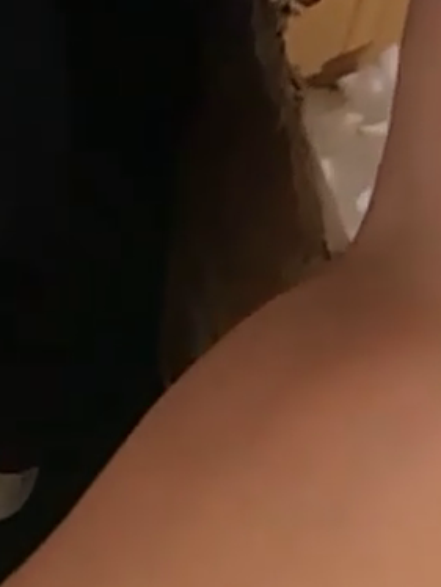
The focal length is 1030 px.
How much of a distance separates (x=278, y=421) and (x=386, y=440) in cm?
2.3

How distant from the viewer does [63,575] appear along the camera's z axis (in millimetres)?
254

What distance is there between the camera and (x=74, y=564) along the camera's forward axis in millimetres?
254

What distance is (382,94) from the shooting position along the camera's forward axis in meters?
0.473

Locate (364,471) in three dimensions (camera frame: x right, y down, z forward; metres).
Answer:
(0.028, 0.035, 0.211)

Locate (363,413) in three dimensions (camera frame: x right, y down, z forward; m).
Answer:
(0.028, 0.024, 0.211)

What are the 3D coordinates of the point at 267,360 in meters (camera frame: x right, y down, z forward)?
(0.010, 0.015, 0.230)

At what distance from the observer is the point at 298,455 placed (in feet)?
0.709

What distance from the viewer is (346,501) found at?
21.2 cm

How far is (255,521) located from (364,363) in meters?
0.041

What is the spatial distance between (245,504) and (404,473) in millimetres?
34

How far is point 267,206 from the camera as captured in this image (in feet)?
1.400

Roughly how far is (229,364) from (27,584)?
0.080 meters

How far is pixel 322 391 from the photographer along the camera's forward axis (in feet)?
0.709

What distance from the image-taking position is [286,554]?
21.6 cm

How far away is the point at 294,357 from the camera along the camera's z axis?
0.223 meters
